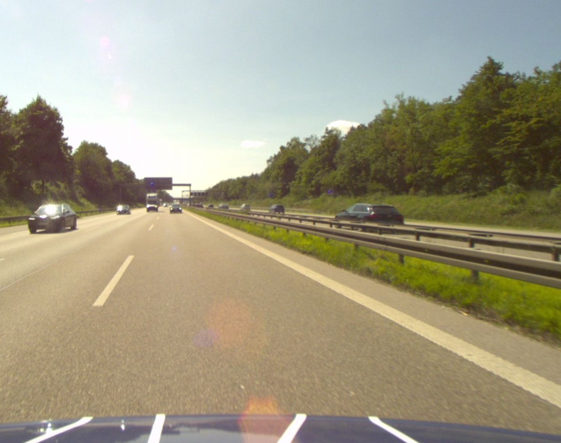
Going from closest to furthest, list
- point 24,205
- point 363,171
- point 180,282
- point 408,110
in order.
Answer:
1. point 180,282
2. point 24,205
3. point 408,110
4. point 363,171

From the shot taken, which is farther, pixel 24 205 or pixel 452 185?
pixel 452 185

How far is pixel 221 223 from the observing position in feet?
93.3

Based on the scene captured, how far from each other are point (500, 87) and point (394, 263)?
143 feet

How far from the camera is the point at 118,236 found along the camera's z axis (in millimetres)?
19184

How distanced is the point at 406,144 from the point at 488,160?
11834 millimetres

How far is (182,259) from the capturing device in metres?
11.7

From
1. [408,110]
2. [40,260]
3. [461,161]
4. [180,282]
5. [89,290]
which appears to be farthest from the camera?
[408,110]

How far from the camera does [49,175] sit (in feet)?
162

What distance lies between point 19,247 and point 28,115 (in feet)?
144

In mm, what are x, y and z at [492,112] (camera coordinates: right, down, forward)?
(19881, -11046, 49343)

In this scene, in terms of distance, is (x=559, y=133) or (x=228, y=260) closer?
(x=228, y=260)

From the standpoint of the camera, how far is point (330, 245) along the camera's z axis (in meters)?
12.8

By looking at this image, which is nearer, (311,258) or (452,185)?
(311,258)

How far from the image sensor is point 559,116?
49525 mm

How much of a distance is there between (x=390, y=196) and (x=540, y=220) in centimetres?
2693

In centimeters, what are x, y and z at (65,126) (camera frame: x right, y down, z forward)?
(-3081, -1372, 5354)

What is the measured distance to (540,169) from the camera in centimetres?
4548

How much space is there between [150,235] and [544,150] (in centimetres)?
4292

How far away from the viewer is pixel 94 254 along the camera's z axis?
40.8ft

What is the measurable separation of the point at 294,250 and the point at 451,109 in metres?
50.2

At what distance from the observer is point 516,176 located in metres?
43.2

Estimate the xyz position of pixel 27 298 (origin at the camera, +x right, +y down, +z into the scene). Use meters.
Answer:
(-4.50, 1.40, 6.54)
